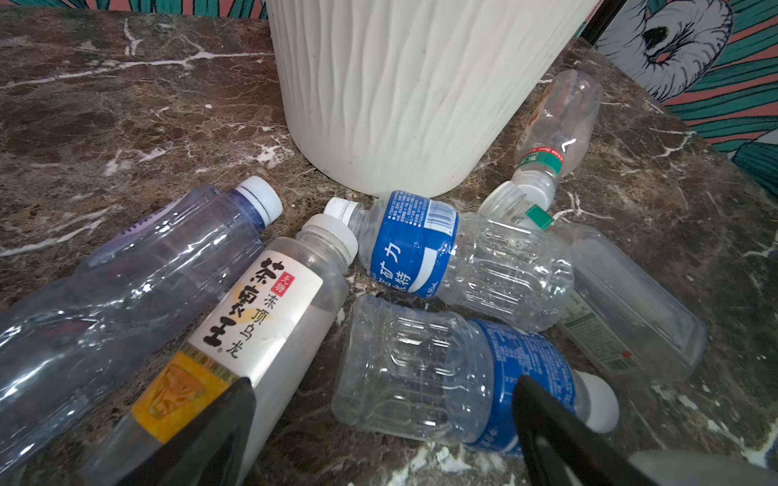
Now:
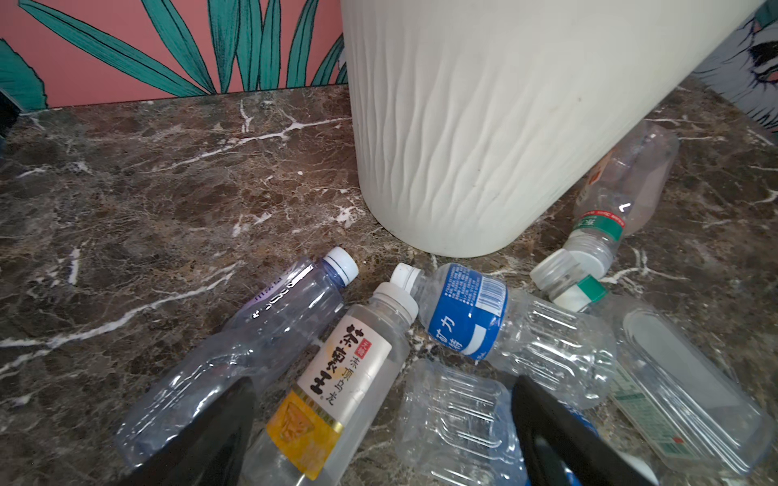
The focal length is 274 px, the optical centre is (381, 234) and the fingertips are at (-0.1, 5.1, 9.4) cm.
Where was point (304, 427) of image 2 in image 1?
[189, 392]
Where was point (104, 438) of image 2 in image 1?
out of view
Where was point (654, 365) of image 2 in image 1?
[602, 285]
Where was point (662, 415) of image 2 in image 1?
[611, 331]
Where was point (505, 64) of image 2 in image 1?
out of view
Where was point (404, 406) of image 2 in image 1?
[343, 359]
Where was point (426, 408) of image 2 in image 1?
[369, 342]
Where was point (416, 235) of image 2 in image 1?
[355, 172]
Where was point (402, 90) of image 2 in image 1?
out of view
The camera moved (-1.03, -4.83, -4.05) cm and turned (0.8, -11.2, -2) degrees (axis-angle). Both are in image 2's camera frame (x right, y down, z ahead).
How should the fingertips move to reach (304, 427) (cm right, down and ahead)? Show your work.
In image 1: (189, 392)
Lens distortion: small, but non-square pixels can throw off triangulation
Estimated depth ≈ 16.2 cm
Right of the camera ≈ -4.6 cm
Down from the camera ≈ 10.7 cm
Offset = (right, down, depth) - fingertips = (-4.6, 10.7, 16.2) - (-0.1, 5.1, 9.4) = (-4.5, 5.6, 6.8) cm
If I closed now, would that point be between the fingertips? no
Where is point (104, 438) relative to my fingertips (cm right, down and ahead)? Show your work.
In image 1: out of view, so can't triangulate
Estimated depth ≈ 19.9 cm
Right of the camera ≈ -20.2 cm
Down from the camera ≈ 14.0 cm
Offset = (right, down, depth) - fingertips = (-20.2, 14.0, 19.9) - (-0.1, 5.1, 9.4) = (-20.1, 8.9, 10.5) cm
If I closed now, would that point be between the fingertips? no
